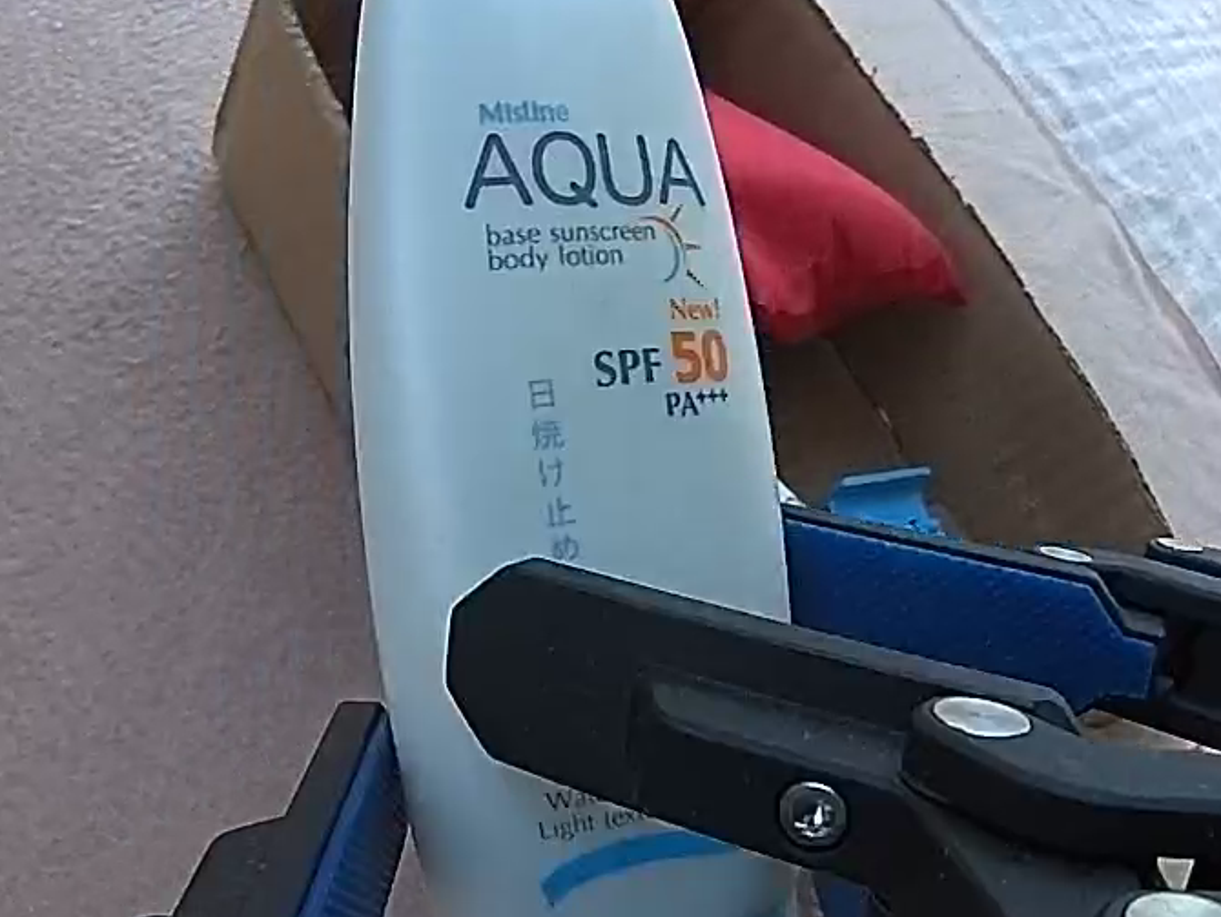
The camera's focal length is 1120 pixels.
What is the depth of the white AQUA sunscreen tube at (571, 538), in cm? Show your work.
Actual size ≈ 3.8 cm
Opposite edges: (368, 560), (779, 517)
Size in the image = √((779 − 368)² + (560 − 517)²) = 413 px
Depth = focal length × actual size ÷ size in the image = 1120 × 3.8 ÷ 413 = 10.3 cm
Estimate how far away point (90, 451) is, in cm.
22.2
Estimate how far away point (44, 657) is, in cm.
19.9
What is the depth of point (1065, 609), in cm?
11.2
